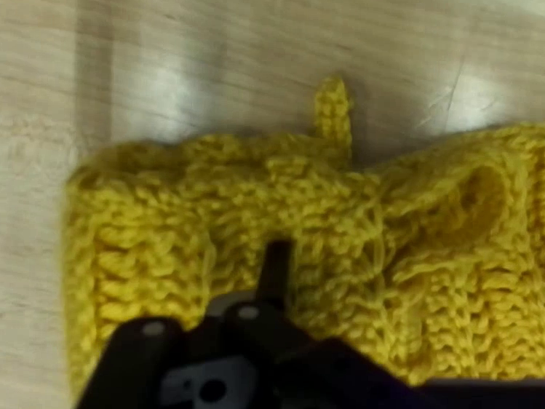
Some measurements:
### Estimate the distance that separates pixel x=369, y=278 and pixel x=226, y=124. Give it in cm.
I'd say 7.2 cm.

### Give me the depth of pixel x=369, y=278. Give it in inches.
It's 6.0 in away.

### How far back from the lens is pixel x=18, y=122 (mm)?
Pixel x=18, y=122 sits about 185 mm away.

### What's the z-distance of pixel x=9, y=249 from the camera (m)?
Depth: 0.188 m.

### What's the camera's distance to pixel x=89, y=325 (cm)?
The camera is 15.0 cm from pixel x=89, y=325.

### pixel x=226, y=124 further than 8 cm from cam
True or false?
true

